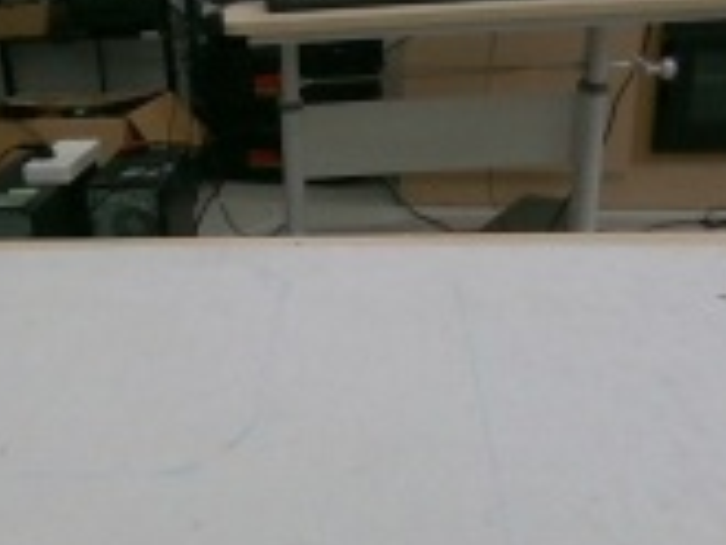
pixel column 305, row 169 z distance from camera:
6.1 feet
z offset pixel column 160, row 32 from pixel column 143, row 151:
3.3 feet
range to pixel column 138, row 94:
10.0 feet
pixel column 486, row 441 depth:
0.9 feet
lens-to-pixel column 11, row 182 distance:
5.6 feet
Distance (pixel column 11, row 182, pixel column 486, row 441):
5.2 feet
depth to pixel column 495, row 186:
9.1 feet
